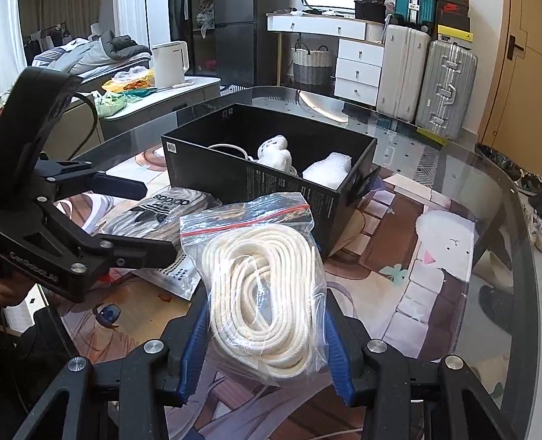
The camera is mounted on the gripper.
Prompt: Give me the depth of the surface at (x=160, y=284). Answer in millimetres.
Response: 183

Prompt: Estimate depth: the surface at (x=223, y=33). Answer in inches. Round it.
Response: 82

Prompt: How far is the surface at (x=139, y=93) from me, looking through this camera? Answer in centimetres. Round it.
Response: 100

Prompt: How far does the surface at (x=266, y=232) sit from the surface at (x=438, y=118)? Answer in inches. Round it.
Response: 74

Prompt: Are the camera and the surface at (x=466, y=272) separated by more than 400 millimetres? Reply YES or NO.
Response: NO

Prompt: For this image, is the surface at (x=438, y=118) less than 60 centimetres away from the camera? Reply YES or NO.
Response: NO

